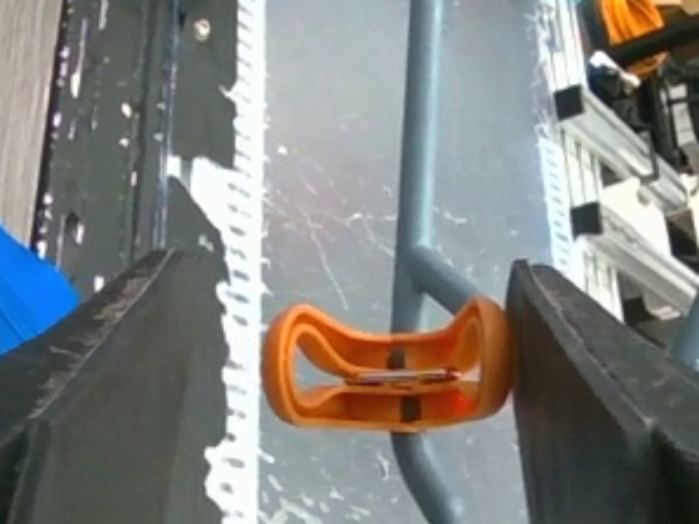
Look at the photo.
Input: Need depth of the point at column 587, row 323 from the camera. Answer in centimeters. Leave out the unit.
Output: 11.4
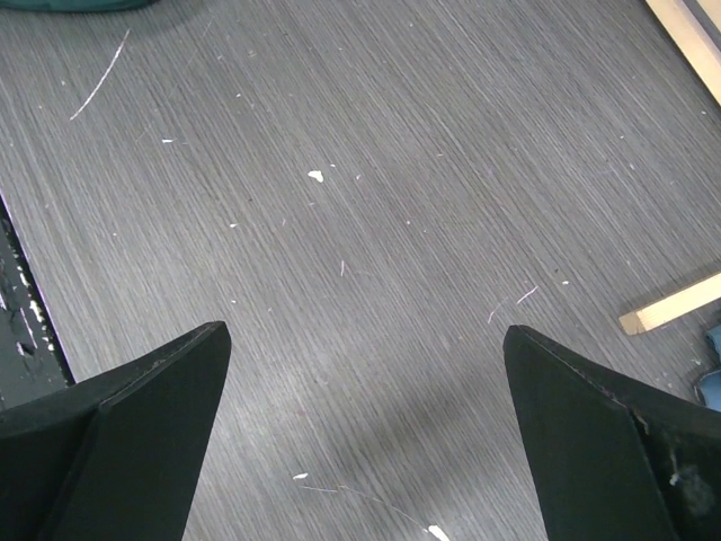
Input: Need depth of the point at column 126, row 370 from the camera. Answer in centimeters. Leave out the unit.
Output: 10.4
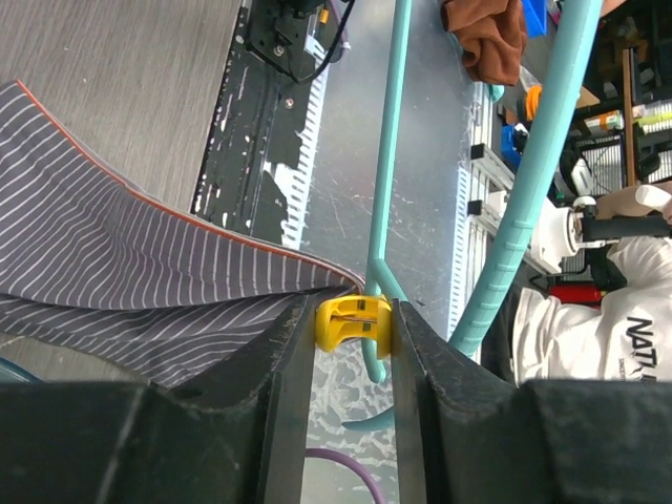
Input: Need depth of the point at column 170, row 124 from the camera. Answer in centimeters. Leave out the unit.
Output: 40.0
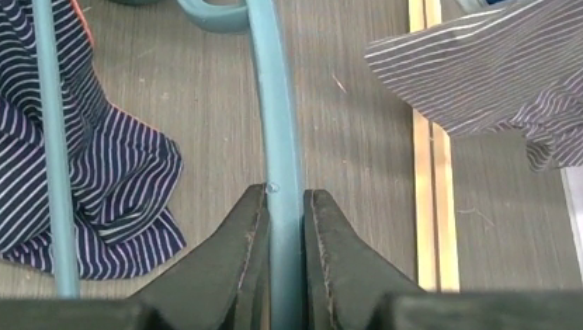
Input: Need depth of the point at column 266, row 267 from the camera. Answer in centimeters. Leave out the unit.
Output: 10.5
